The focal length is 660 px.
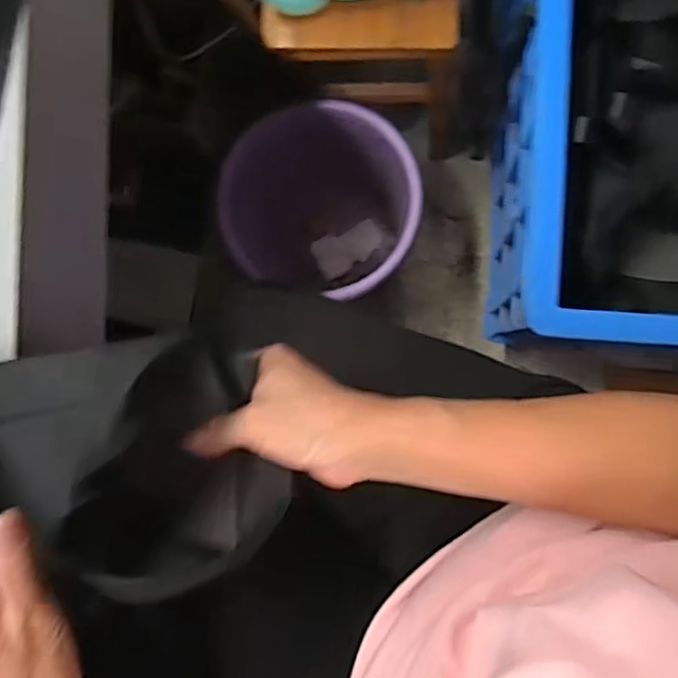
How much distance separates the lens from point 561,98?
546mm

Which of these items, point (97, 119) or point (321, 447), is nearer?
point (321, 447)

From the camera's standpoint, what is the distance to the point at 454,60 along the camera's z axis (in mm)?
1044

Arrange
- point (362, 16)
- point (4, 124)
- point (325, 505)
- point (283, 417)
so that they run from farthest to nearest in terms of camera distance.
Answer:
1. point (362, 16)
2. point (325, 505)
3. point (4, 124)
4. point (283, 417)

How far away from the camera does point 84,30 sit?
20.32 inches

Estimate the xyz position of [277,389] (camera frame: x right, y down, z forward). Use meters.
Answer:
(-0.034, 0.028, 0.394)

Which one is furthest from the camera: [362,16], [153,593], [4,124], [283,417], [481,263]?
[481,263]

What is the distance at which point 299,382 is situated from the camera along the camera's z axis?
1.270ft

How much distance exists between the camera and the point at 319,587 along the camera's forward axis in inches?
19.80

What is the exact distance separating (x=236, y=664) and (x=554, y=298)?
1.198ft

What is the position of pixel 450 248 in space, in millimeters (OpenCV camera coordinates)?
(201, -162, 1138)

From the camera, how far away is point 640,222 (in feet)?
1.900

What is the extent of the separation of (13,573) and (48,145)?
27.8cm

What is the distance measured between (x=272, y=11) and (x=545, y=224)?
429mm

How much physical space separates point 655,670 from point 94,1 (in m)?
0.582

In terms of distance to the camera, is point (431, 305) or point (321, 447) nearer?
point (321, 447)

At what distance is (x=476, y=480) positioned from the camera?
36.3 centimetres

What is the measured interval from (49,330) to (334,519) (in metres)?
0.246

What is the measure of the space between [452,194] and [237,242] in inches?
16.19

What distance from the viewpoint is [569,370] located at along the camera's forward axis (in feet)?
3.436

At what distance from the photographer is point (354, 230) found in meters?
1.122

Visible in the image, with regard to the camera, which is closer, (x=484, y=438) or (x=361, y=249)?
(x=484, y=438)

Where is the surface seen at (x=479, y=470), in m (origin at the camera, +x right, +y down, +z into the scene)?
(0.079, 0.071, 0.362)
